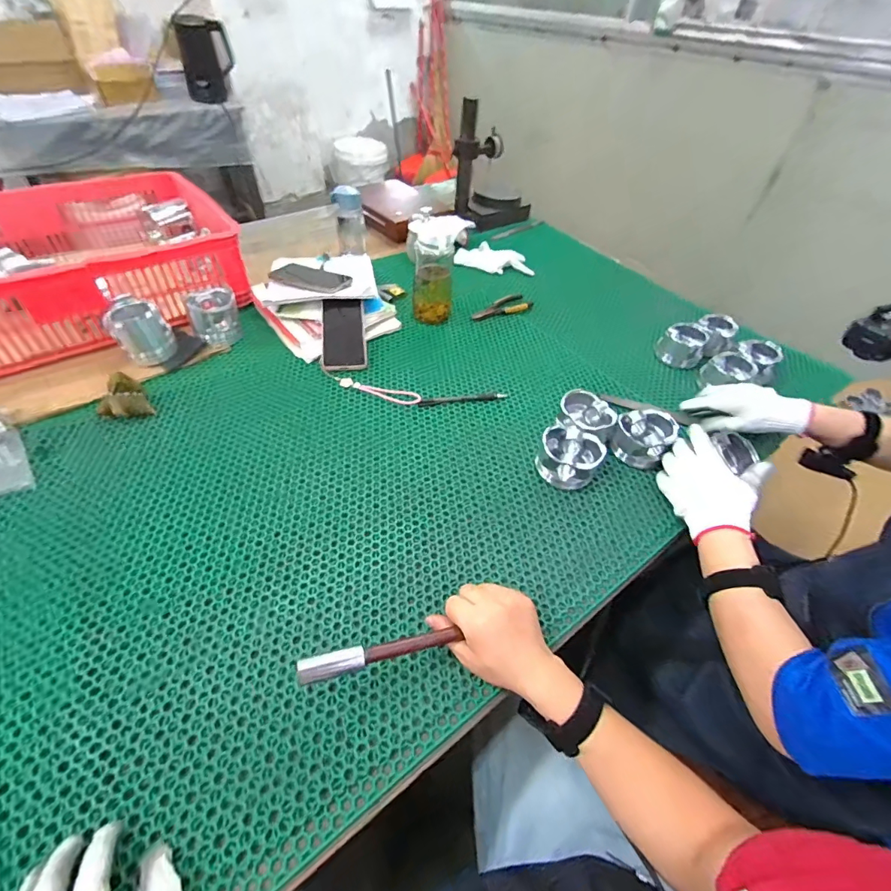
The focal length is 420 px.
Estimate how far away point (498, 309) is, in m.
0.916
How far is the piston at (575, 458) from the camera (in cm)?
61.7
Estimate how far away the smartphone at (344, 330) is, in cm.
78.7
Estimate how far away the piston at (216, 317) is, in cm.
79.7
